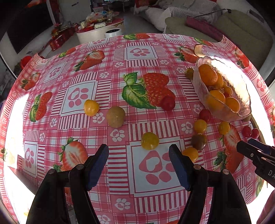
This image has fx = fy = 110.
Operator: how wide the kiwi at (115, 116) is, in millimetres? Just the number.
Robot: 24
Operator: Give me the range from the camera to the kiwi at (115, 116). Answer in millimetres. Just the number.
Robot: 127
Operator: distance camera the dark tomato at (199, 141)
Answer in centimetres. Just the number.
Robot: 11.2
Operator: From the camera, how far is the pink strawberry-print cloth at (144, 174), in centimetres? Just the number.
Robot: 11.5
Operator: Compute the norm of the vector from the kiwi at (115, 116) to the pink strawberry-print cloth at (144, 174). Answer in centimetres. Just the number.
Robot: 7.8
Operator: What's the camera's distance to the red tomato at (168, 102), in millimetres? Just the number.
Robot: 139
